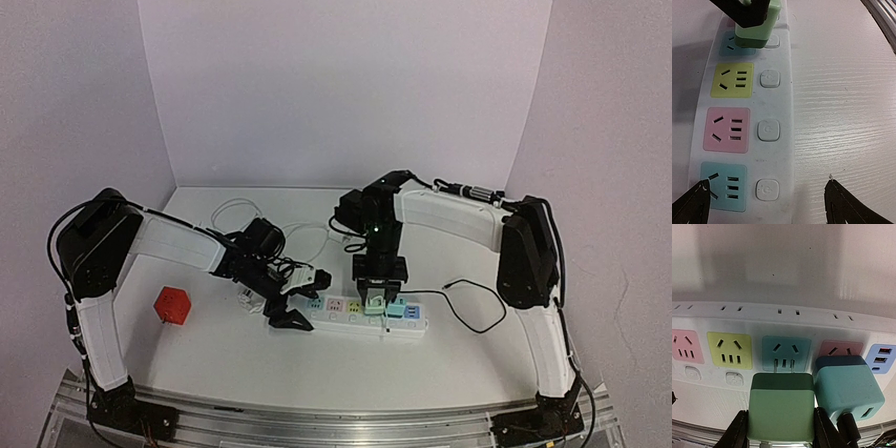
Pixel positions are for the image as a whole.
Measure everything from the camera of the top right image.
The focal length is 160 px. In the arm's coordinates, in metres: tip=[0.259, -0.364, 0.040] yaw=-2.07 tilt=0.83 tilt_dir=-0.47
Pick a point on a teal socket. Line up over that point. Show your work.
Teal socket: at (723, 186)
Where the gripper would land: (767, 190)
Error right in the picture: about -0.030 m
Error up in the picture: about 0.001 m
Picture right, in the arm's axes = (cos(yaw), sin(yaw)) = (cos(-2.07), sin(-2.07)) = (-0.479, -0.878)
Picture up, in the arm's axes = (-sin(yaw), cos(yaw)) = (0.878, -0.479)
Move = error right * picture right + error up * picture up = -0.030 * (-0.479, -0.878) + 0.001 * (0.878, -0.479) = (0.015, 0.026) m
New position = tip + move = (0.259, -0.364) + (0.015, 0.026) = (0.274, -0.338) m
Length of the move = sqrt(0.015^2 + 0.026^2) = 0.030 m
Lined up before moving (within 0.02 m)? 0.030 >= 0.02, so no
